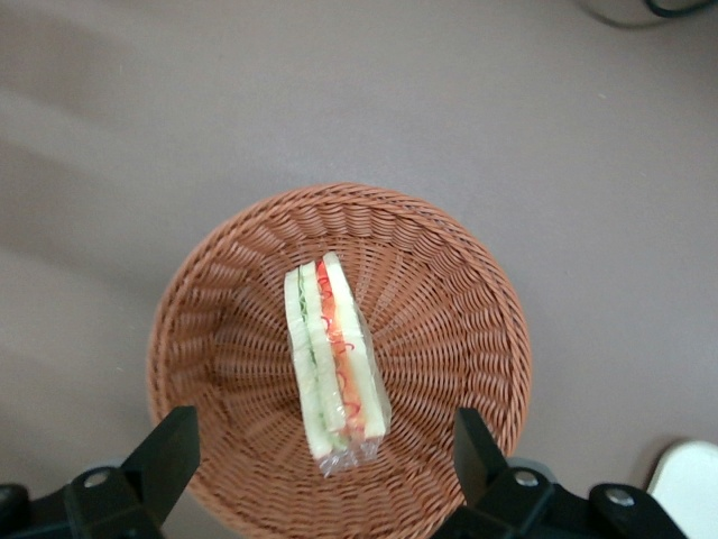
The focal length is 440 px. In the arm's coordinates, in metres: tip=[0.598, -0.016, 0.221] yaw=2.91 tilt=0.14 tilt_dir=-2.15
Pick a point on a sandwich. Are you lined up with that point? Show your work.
Sandwich: at (333, 357)
Going straight down, the gripper lands at: (333, 348)
Offset right in the picture: about -0.001 m
Offset up in the picture: about -0.005 m
Picture right, in the arm's axes = (cos(yaw), sin(yaw)) = (cos(2.91), sin(2.91)) = (-0.973, 0.230)
Picture up, in the arm's axes = (-sin(yaw), cos(yaw)) = (-0.230, -0.973)
Move = offset right * picture right + offset up * picture up = -0.001 * (-0.973, 0.230) + (-0.005) * (-0.230, -0.973) = (0.002, 0.005) m
Target = tip + move = (0.598, -0.016) + (0.002, 0.005) = (0.600, -0.011) m
Distance to move = sqrt(0.002^2 + 0.005^2) = 0.005 m
Lined up (within 0.02 m)? 0.005 < 0.02, so yes
